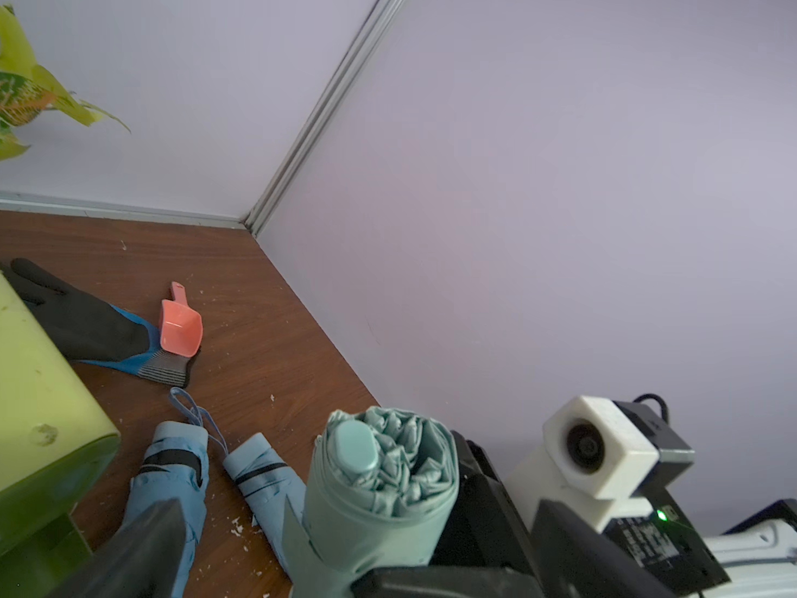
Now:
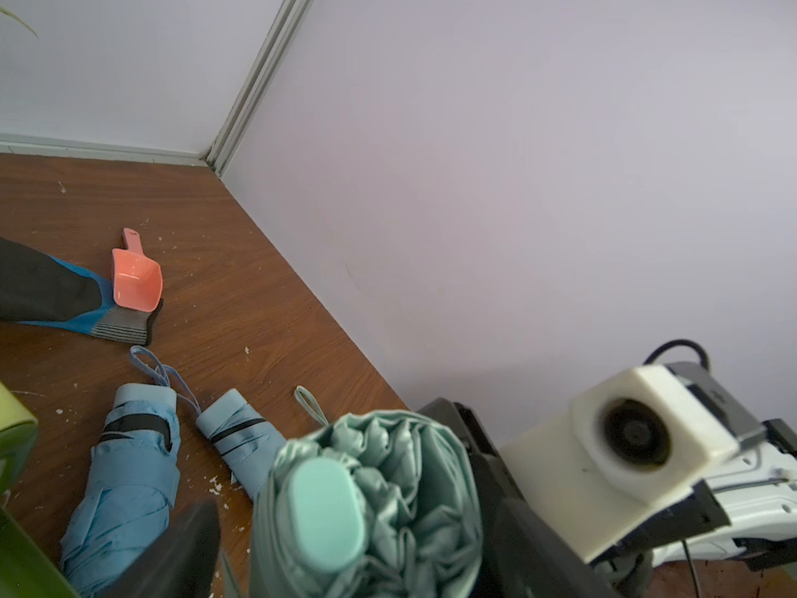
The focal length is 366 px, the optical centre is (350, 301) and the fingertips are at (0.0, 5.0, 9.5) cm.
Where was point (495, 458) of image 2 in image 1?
[497, 482]
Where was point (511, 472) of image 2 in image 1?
[510, 496]
